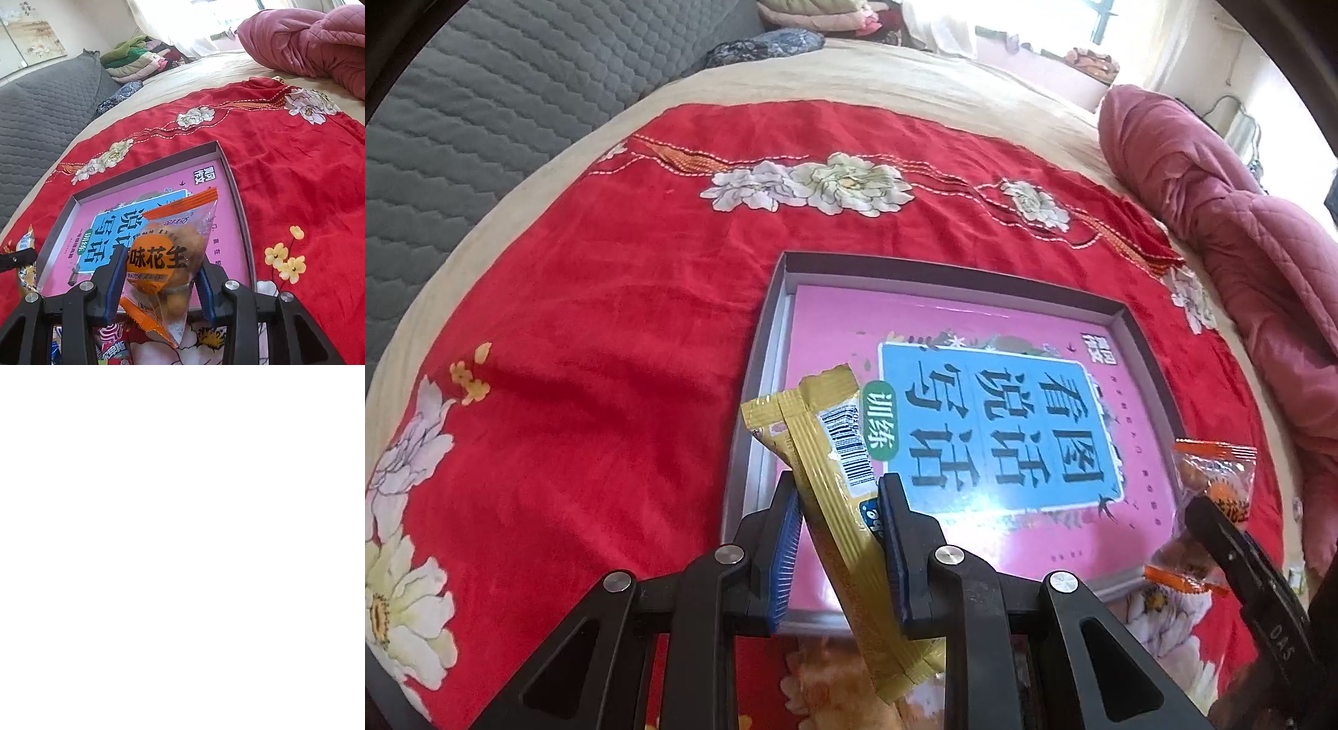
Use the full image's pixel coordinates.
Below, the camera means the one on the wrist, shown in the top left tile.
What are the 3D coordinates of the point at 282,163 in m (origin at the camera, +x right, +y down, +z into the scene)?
(0.130, -0.027, 0.221)

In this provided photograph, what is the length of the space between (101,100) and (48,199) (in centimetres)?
113.5

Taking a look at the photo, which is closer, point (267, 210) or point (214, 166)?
point (267, 210)

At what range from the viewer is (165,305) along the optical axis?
82 millimetres

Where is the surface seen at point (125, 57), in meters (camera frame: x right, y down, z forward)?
(-0.500, -1.222, 1.474)

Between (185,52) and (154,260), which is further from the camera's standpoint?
(185,52)

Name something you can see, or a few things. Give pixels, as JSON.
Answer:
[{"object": "pink quilt", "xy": [331, 44]}]

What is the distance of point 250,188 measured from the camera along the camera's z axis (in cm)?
21.7

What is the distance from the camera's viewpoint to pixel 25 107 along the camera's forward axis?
0.69 metres

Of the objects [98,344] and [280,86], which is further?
[280,86]

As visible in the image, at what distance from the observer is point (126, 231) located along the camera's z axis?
0.788ft

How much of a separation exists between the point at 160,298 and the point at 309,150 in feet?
0.87

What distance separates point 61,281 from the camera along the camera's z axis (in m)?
0.20

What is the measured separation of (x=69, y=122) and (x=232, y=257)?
45.56 inches

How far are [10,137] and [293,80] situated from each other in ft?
3.74

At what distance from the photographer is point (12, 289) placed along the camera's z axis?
208 mm

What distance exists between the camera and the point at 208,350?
0.10m

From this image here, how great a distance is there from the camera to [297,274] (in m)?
0.12
